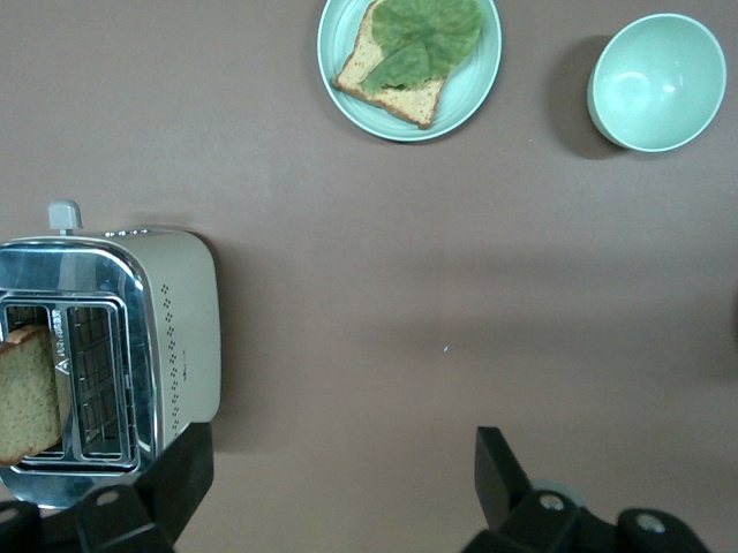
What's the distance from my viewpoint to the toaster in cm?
Approximately 41.7 centimetres.

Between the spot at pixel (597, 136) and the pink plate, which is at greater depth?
Can't see any pink plate.

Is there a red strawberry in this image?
Nope.

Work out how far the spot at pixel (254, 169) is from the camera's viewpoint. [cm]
Approximately 52.5 centimetres.

